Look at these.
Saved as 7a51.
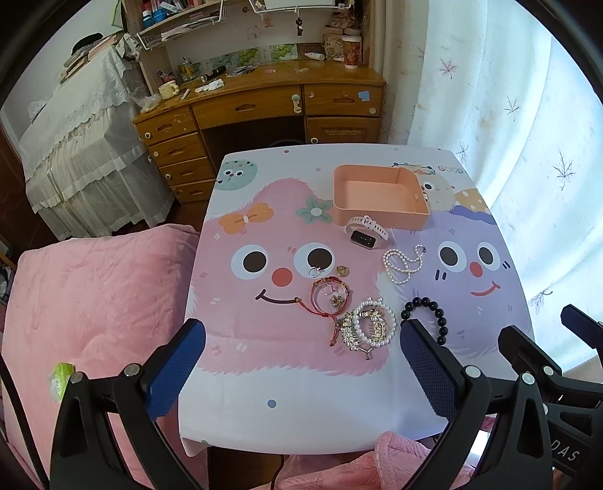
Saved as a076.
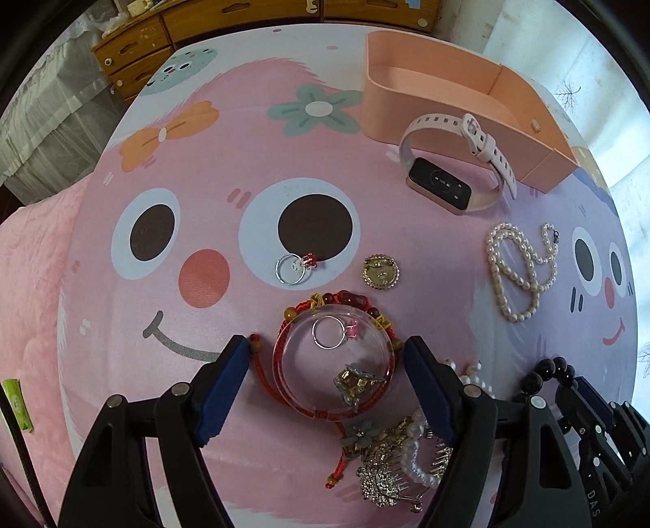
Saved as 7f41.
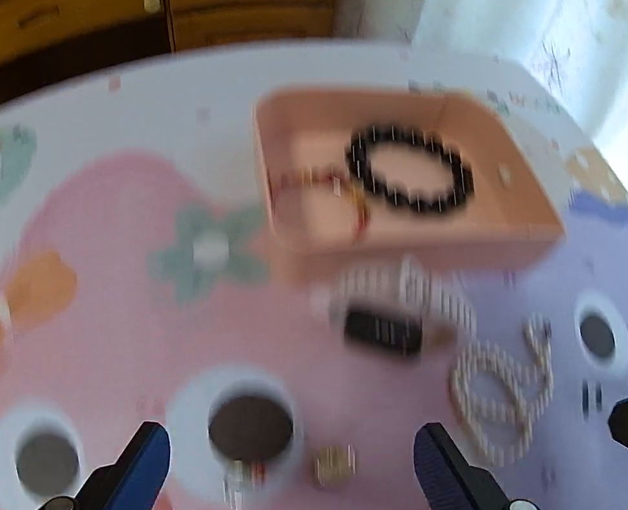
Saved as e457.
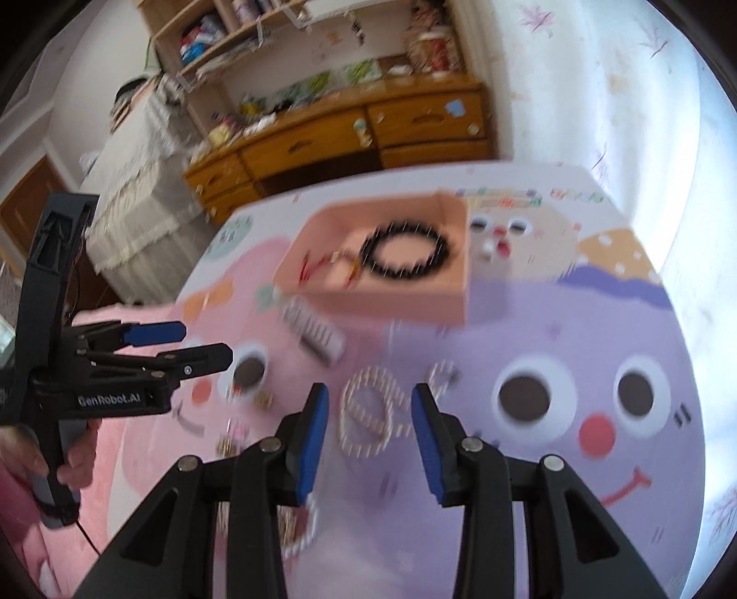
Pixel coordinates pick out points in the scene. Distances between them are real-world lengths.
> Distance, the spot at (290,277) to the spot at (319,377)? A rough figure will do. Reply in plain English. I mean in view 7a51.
Estimated: 0.17 m.
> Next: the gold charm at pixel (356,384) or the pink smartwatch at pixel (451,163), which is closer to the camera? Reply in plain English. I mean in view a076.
Looks like the gold charm.
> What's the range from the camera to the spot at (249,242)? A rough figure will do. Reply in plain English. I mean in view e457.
0.41 m or so.
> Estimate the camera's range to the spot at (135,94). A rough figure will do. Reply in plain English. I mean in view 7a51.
Roughly 0.77 m from the viewpoint.
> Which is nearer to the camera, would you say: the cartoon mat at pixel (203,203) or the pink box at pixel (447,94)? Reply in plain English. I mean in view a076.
The cartoon mat sits closer.
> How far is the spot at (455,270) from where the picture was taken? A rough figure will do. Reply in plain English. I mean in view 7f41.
Somewhere near 0.23 m.
